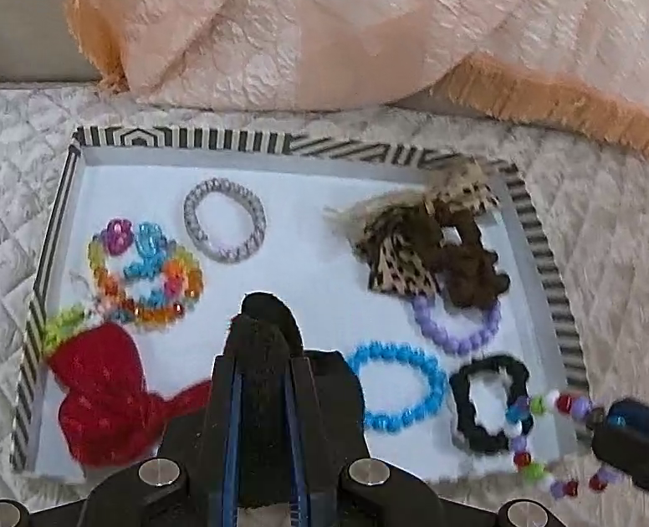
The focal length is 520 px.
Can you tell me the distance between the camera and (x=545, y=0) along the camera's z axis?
1.138 ft

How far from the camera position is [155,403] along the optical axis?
0.245 meters

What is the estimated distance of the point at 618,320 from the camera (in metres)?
0.375

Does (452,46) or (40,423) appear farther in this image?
(452,46)

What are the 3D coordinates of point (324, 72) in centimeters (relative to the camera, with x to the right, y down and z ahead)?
(0.3, -14.8, 38.2)

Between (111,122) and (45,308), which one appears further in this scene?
(111,122)

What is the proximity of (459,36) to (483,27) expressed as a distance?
21mm

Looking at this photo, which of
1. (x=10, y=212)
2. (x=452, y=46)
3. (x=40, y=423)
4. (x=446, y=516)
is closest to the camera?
(x=446, y=516)

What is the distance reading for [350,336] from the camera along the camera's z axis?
1.026 feet

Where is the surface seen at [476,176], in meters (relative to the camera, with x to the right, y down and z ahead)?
(0.113, -0.063, 0.367)

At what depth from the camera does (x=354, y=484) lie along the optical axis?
0.076 m

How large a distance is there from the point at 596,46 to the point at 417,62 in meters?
0.178

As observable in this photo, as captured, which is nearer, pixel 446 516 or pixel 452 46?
pixel 446 516

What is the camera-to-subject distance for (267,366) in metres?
0.115

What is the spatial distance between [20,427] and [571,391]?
32.3 centimetres

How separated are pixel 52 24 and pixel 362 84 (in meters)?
0.267

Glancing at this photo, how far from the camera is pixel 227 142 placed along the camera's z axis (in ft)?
1.115

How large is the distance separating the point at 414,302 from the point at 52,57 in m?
0.365

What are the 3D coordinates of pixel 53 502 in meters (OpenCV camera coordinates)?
(-0.138, 0.128, 0.223)

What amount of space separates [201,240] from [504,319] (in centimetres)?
21.3

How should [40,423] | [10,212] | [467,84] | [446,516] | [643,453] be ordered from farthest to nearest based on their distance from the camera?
[467,84], [10,212], [40,423], [643,453], [446,516]

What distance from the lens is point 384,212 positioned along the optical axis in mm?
326

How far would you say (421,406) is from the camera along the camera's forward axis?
29.4cm
